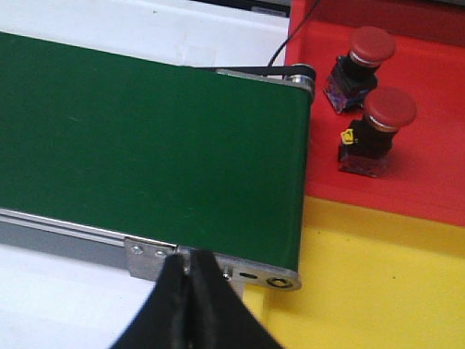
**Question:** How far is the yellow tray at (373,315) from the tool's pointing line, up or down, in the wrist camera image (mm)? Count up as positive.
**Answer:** -149

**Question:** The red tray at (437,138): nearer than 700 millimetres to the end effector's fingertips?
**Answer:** Yes.

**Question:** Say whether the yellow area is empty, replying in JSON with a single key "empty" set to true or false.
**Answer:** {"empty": true}

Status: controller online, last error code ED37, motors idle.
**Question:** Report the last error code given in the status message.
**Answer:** ED37

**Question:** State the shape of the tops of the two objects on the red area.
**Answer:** Round, like discs.

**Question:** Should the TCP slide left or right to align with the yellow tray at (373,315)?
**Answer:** right

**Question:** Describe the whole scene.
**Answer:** A green conveyor belt with a metal frame sits on a white surface. To its right are a red area holding two dark objects with red round tops, and a yellow area with nothing on it. A dark, blurry gripper shape reaches in from the bottom edge.

